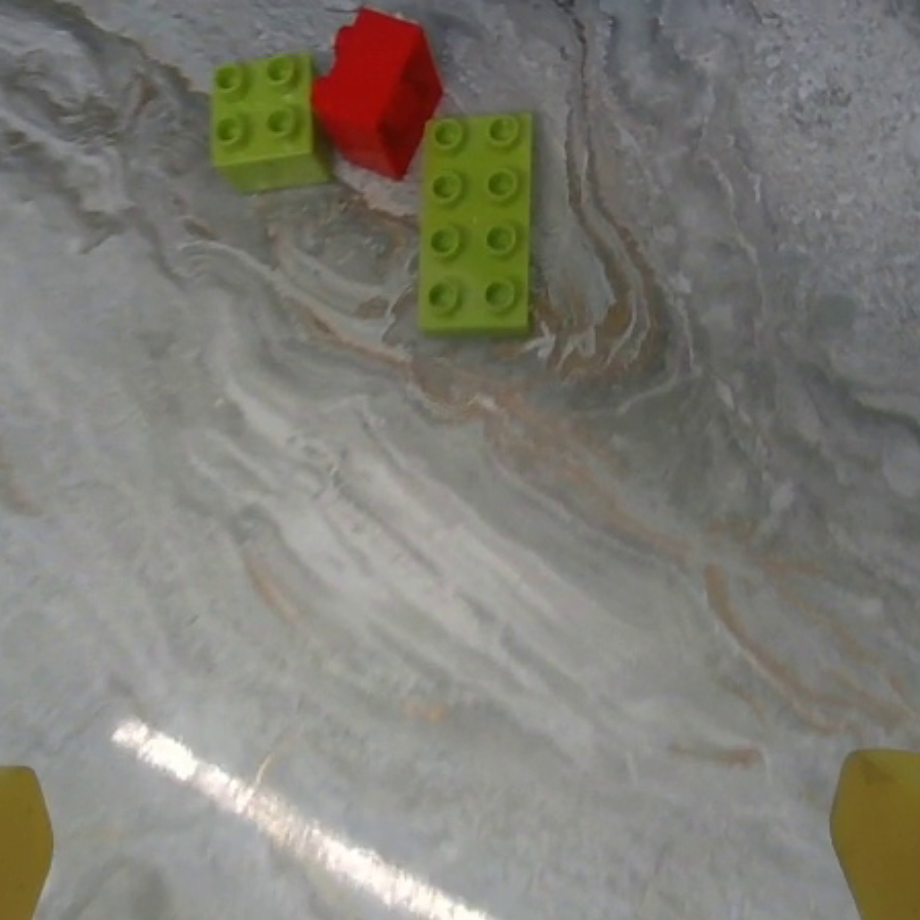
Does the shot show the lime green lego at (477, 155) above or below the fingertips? above
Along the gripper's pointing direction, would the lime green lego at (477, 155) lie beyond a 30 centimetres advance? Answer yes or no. no
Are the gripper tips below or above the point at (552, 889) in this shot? above
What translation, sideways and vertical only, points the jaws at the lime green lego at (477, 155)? 1.3 centimetres right, then 6.2 centimetres up
